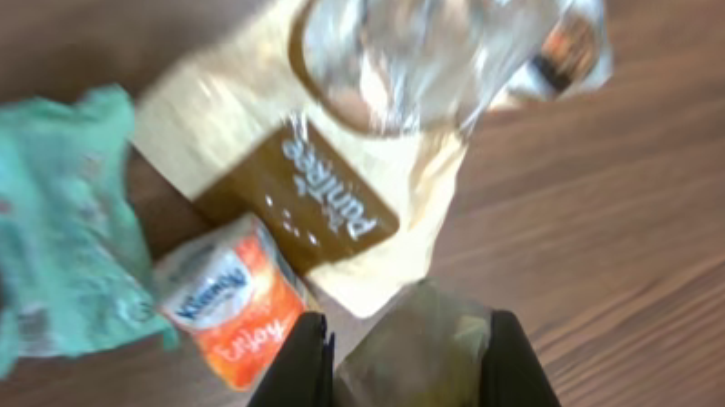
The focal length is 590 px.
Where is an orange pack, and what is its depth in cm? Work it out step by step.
Pixel: (231, 293)
Edge pixels: (192, 335), (280, 256)
Span in pixels = √((280 - 192)² + (335 - 256)²) = 118 px
True span ≈ 4.8 cm
Depth = focal length · true span / span in pixels = 590 · 4.8 / 118 = 24.0 cm
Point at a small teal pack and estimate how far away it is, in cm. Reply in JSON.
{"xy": [26, 157], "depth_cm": 22.4}
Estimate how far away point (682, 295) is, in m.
0.363
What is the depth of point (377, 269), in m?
0.294
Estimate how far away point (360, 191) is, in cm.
26.0
